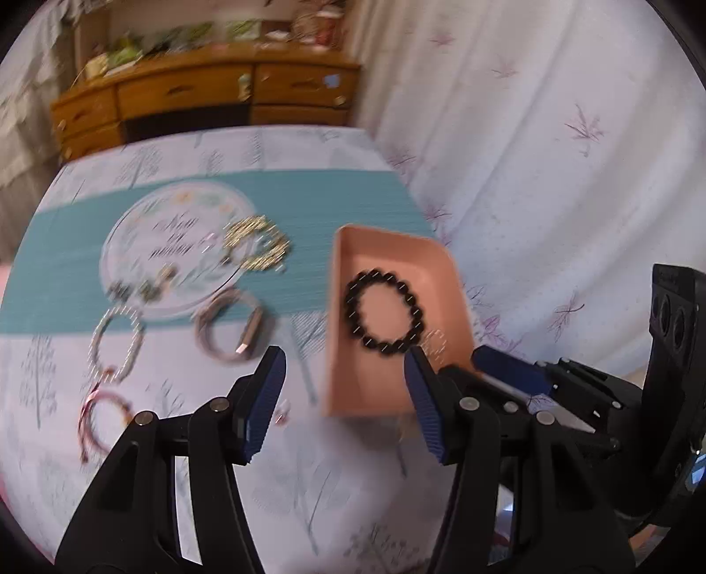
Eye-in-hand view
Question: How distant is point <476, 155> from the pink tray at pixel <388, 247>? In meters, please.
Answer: 0.317

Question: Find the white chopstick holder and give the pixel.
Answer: White chopstick holder not found

